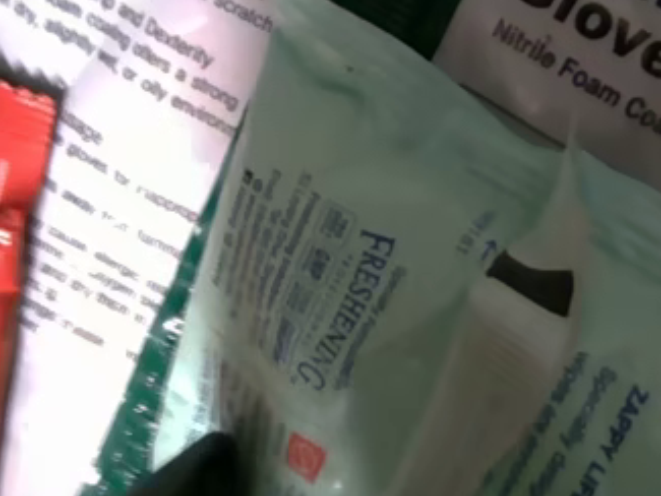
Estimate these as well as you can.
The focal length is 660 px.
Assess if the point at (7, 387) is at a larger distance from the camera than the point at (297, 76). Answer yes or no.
Yes
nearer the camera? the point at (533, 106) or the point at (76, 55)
The point at (533, 106)
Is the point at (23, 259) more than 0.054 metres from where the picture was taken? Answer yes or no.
Yes
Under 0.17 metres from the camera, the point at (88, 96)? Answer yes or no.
Yes
